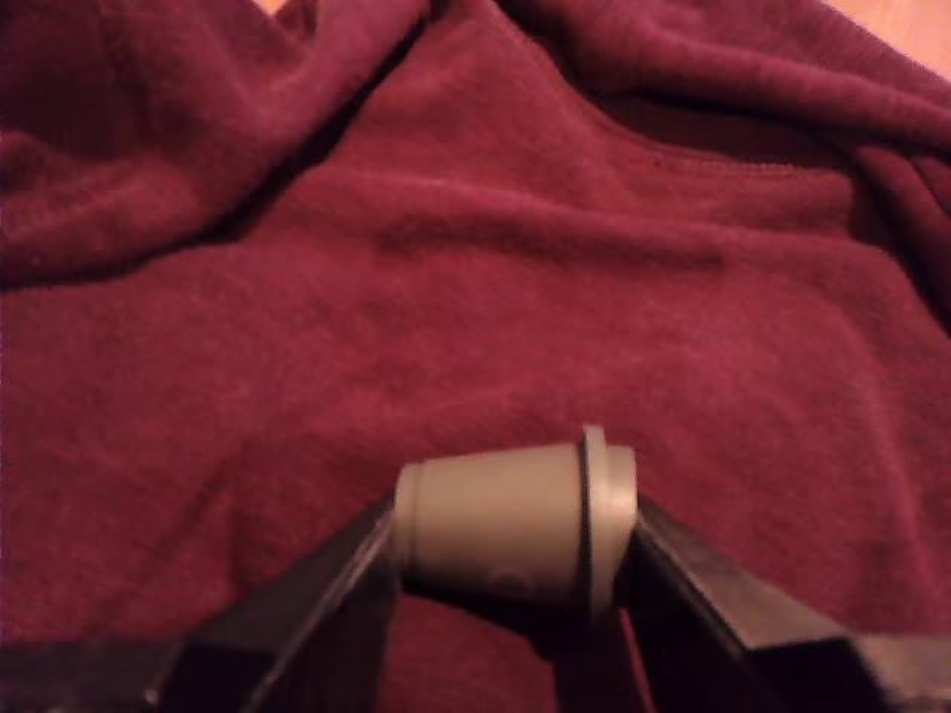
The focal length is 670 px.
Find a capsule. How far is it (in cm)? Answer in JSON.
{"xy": [513, 520], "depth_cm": 11.3}
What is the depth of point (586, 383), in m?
0.157
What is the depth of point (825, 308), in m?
0.182
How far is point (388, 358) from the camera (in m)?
0.154
